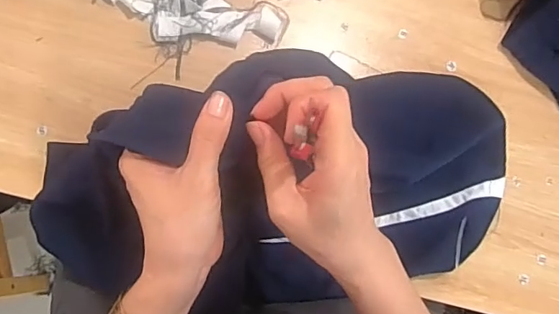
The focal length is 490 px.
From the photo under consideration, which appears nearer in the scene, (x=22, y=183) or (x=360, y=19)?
(x=22, y=183)

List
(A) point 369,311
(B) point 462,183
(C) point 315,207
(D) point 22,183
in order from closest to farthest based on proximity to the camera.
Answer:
1. (C) point 315,207
2. (A) point 369,311
3. (D) point 22,183
4. (B) point 462,183

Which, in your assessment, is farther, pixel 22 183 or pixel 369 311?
pixel 22 183

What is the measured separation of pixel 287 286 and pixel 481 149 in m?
0.259

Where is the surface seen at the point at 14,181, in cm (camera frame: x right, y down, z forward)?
(-26.8, 2.5, 48.7)

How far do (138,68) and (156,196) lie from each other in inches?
10.23

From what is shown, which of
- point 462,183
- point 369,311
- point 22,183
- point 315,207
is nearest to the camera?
point 315,207

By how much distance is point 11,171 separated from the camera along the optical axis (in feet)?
1.597

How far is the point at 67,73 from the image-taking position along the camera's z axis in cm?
51.0

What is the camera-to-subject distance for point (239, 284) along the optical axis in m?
0.480

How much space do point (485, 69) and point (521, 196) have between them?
149 millimetres

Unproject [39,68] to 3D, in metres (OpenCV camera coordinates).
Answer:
(-0.249, -0.091, 0.506)

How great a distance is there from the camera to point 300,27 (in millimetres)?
549

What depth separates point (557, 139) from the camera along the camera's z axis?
58.4cm

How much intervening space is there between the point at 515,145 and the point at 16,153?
21.38 inches

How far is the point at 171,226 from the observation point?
29.5cm

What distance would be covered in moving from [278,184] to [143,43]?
0.301 meters

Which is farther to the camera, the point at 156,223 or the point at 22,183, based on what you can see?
the point at 22,183

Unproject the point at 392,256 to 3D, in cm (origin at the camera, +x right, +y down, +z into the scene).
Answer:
(7.5, 6.6, 32.9)

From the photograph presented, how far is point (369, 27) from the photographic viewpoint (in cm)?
56.3

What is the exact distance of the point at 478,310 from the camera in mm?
537

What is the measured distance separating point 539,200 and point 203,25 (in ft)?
1.370

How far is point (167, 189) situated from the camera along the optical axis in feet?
0.984
